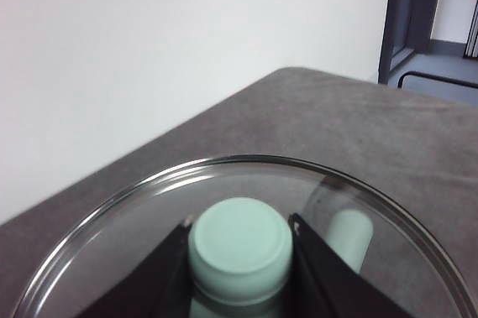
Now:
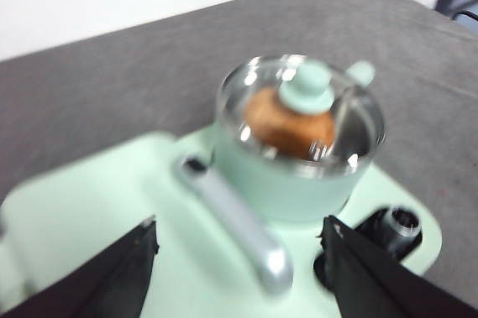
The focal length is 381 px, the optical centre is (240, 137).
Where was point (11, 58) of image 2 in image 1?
out of view
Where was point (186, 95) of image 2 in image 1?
hidden
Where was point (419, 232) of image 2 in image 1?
out of view
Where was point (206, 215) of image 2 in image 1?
out of view
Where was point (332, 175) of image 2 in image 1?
out of view
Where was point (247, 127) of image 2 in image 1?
out of view
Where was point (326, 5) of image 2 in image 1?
[271, 112]
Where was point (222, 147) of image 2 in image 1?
out of view
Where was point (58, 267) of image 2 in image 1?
out of view
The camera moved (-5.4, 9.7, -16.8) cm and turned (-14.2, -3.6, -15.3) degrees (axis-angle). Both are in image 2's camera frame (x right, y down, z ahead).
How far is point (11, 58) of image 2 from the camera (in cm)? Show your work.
Match in image 1: out of view, so can't triangulate
Depth by eye ≈ 57.7 cm
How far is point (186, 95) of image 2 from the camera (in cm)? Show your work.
Match in image 1: hidden, so can't triangulate
Depth by eye ≈ 56.7 cm
